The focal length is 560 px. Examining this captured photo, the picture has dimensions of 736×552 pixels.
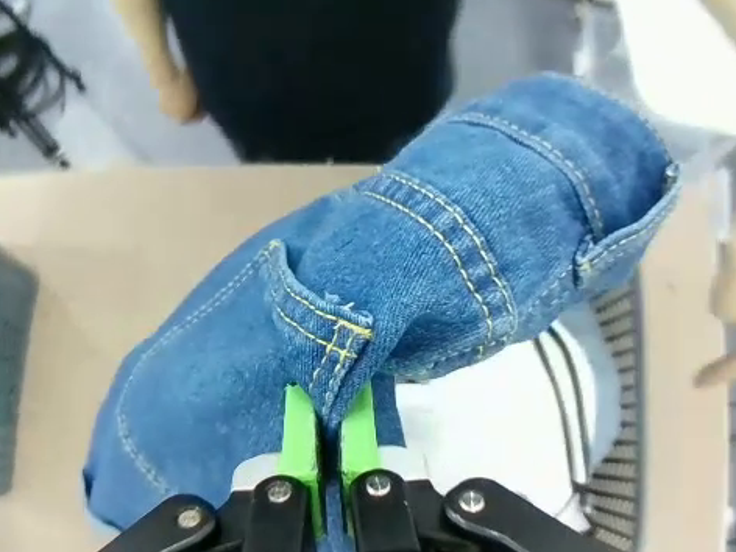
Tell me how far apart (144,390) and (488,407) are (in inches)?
11.62

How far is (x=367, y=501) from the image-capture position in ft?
0.322

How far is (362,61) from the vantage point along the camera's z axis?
23.65 inches

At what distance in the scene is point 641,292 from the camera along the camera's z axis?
0.482 meters

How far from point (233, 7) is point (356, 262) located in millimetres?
475

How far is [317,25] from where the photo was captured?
53.9cm

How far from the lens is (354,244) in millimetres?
144

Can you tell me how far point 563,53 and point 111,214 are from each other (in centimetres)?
159.2

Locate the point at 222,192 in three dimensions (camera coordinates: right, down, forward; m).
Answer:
(-0.171, -0.098, 0.646)

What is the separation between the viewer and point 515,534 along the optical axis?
0.287 ft

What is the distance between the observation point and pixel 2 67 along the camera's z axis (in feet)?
5.612

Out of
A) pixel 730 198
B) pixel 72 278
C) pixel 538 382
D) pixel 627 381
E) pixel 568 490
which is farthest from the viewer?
pixel 730 198

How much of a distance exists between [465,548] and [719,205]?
1.872m

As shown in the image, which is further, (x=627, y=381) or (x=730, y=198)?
(x=730, y=198)

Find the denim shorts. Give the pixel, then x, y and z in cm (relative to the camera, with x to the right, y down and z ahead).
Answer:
[407, 295], at (1.0, 0.5, 14.3)

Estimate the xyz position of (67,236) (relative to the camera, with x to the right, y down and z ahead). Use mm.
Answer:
(-370, -50, 632)

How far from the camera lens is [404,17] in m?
0.547

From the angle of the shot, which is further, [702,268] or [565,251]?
[702,268]
